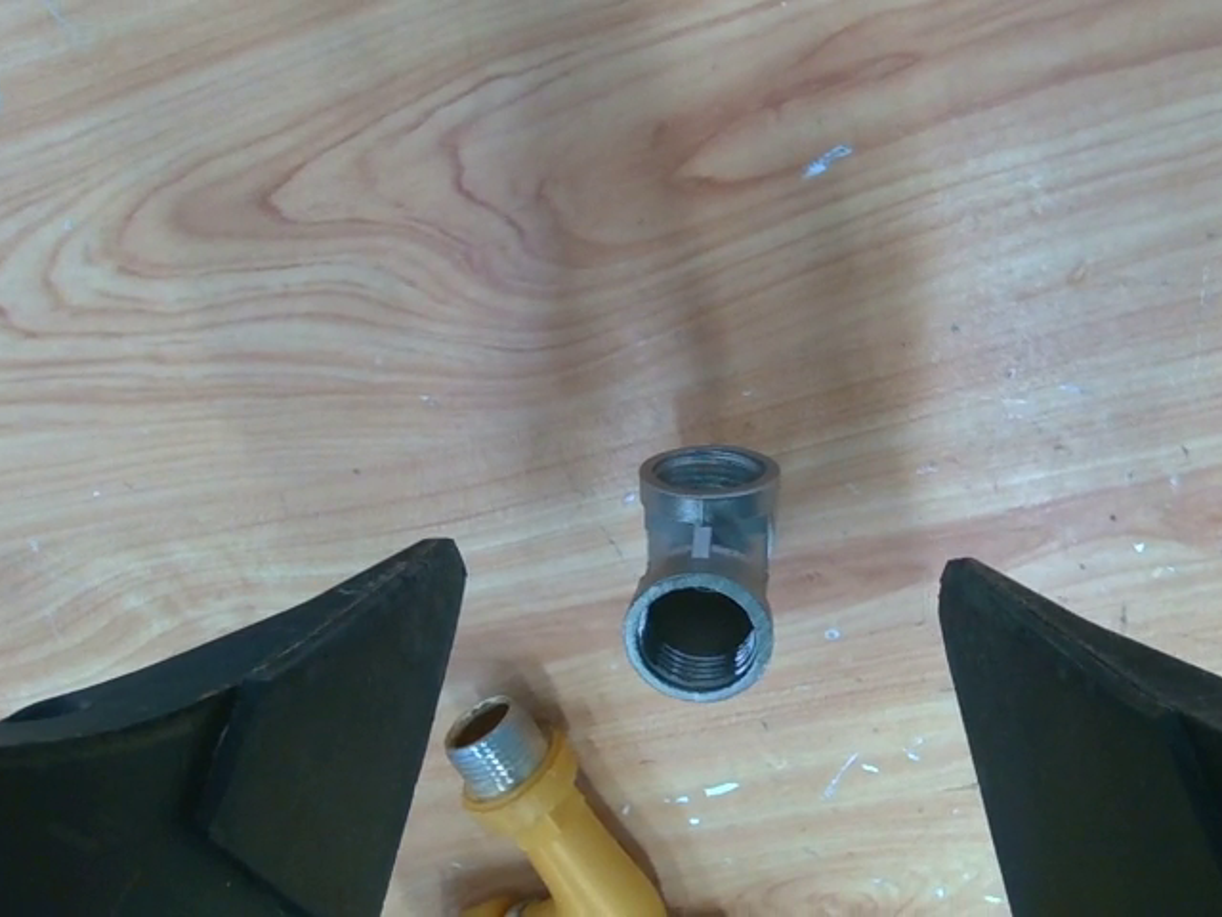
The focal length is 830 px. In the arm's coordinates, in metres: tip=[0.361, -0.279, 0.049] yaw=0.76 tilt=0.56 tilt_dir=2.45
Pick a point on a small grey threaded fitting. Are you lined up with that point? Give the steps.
Small grey threaded fitting: at (493, 740)
Where the gripper would land: (698, 569)
Offset right in the image ~ -0.047 m
Offset up in the image ~ -0.052 m
Image right, in the arm's axes = (cos(yaw), sin(yaw)) = (cos(0.76), sin(0.76)) = (0.725, 0.689)
Image up, in the arm's axes = (-sin(yaw), cos(yaw)) = (-0.689, 0.725)
Move = offset right * image right + offset up * image up = -0.047 * (0.725, 0.689) + (-0.052) * (-0.689, 0.725) = (0.002, -0.070) m
Goal = tip + move = (0.361, -0.279) + (0.002, -0.070) = (0.363, -0.349) m
Distance to move = sqrt(0.002**2 + (-0.070)**2) = 0.070 m
Lined up (within 0.02 m)? 0.070 >= 0.02, so no
